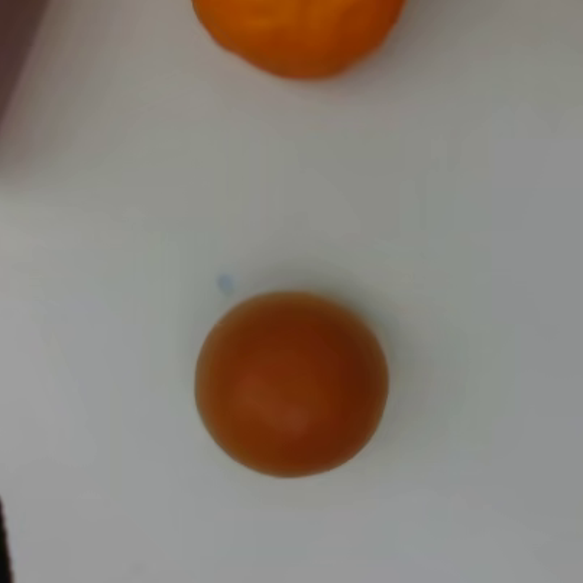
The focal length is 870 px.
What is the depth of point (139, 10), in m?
0.32
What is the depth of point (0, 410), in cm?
32.1
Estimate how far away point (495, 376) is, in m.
0.33
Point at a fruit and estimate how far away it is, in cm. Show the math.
Location: (290, 382)
Endpoints: (196, 384), (386, 384)
Span in pixels = 386 - 196 = 190 px
Real span ~ 6.5 cm
Distance = focal length * real span / span in pixels = 870 * 6.5 / 190 = 29.8 cm
